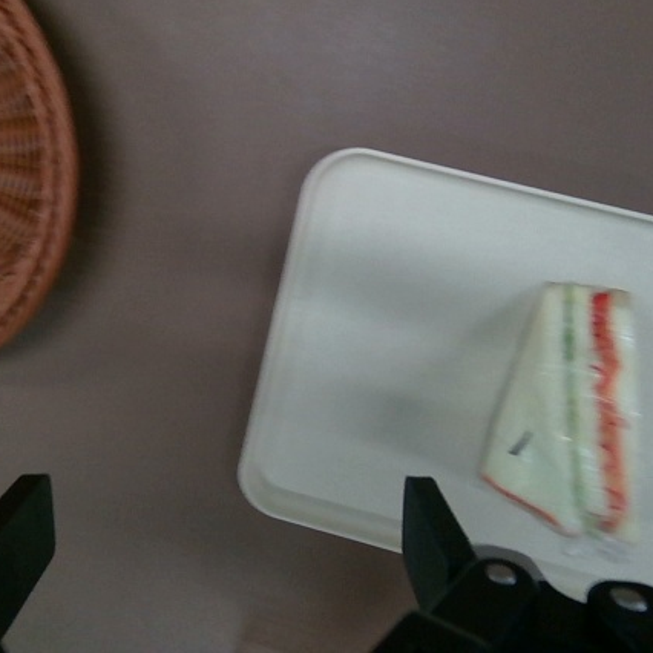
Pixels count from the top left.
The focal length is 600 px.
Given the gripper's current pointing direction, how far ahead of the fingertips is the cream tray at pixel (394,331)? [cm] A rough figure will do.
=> The cream tray lies ahead of the gripper tips, along the gripper axis, by 23 cm.
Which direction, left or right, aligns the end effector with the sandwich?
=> The sandwich lies to the gripper's right.
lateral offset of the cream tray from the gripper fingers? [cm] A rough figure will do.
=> The side offset from the fingertips to the cream tray works out to 9 cm to the right.
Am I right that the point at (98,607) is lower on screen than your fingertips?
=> Yes.
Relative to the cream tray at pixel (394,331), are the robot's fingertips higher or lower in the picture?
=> In the picture, the robot's fingertips appear lower than the cream tray at pixel (394,331).
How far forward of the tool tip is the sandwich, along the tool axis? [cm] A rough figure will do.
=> The remaining forward travel before the fingers are even with the sandwich is 19 cm.
